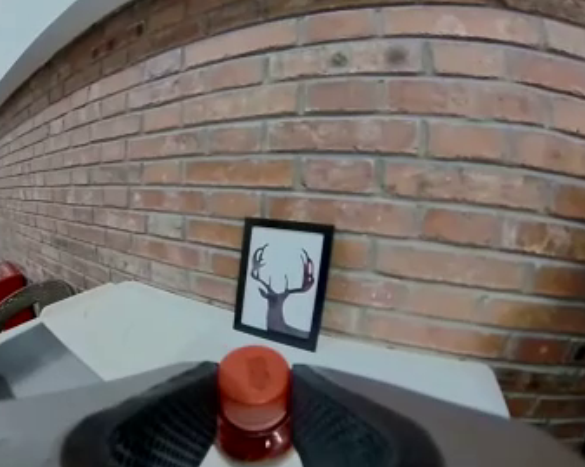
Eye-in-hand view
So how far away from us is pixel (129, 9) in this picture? About 18 inches from the camera.
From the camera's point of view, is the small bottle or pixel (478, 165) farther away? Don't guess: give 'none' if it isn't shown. Pixel (478, 165) lies farther out.
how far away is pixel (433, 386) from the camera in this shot I'd estimate 13 inches.
